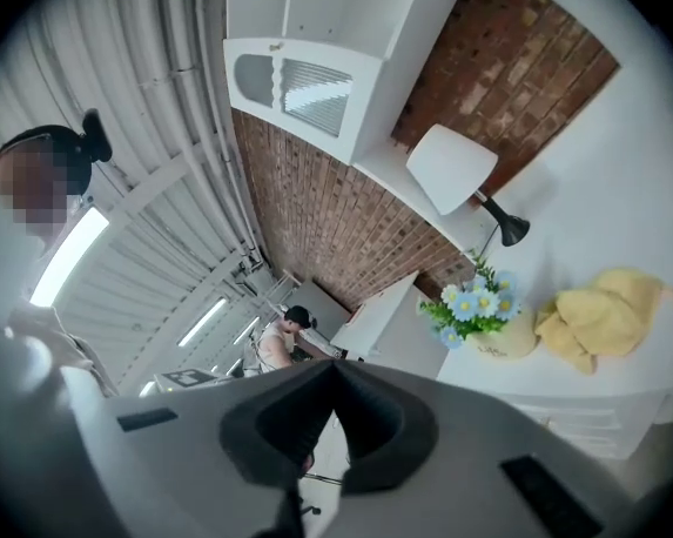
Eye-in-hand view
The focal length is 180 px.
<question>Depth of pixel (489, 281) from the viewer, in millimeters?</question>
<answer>The depth of pixel (489, 281) is 235 millimeters.</answer>
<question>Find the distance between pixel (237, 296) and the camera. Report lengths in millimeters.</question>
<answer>The distance between the lens and pixel (237, 296) is 3936 millimeters.</answer>
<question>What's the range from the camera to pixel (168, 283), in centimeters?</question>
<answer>The z-distance from the camera to pixel (168, 283) is 197.8 centimeters.</answer>
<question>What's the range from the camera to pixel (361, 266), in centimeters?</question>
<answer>The depth of pixel (361, 266) is 155.0 centimeters.</answer>
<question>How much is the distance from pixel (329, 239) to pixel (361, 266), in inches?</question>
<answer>The straight-line distance between pixel (329, 239) and pixel (361, 266) is 14.4 inches.</answer>
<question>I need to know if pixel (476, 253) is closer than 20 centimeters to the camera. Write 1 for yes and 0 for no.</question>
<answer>0</answer>
